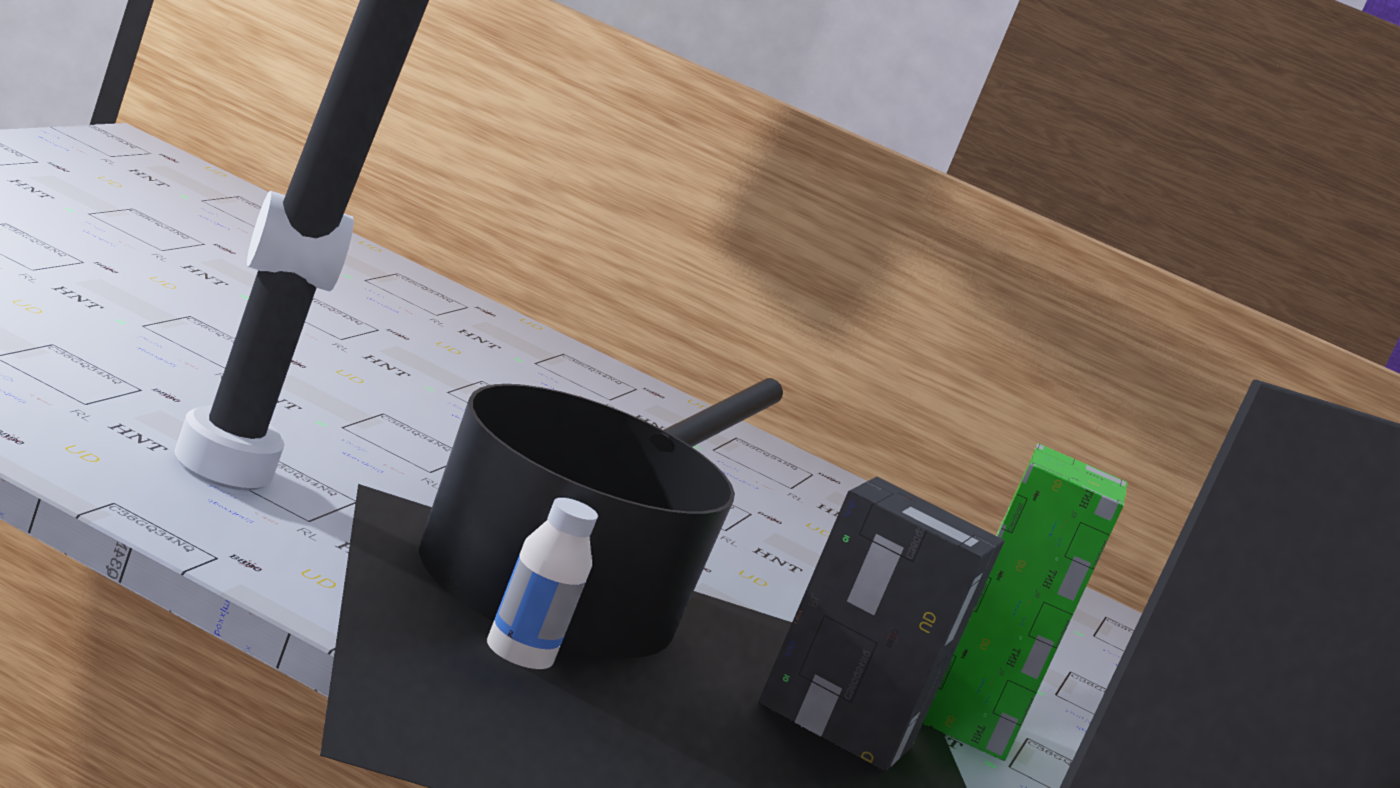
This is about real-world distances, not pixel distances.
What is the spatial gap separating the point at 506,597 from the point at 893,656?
0.871 ft

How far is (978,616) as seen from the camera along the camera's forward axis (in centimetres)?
159.7

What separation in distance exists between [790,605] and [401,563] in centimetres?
35.5

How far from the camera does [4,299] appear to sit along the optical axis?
1.732 meters

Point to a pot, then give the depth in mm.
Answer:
(624, 534), 1482 mm

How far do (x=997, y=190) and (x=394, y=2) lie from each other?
2373mm

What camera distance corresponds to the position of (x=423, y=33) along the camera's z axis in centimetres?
224.4

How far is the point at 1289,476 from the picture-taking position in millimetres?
1218

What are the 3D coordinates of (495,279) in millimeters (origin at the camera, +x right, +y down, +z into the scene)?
(-208, -117, 2258)

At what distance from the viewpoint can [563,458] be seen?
1.666 meters

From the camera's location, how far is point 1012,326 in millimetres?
2091

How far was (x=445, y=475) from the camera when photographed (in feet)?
5.086

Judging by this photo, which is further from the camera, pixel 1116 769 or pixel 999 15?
pixel 999 15

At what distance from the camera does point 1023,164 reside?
3.658 m

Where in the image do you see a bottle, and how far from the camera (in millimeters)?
(545, 587), 1438 millimeters

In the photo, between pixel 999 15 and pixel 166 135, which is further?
pixel 999 15

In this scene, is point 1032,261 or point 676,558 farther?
point 1032,261

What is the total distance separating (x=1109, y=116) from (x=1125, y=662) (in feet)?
8.126

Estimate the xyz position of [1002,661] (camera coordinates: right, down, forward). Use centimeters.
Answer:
(21.8, 19.3, 159.9)
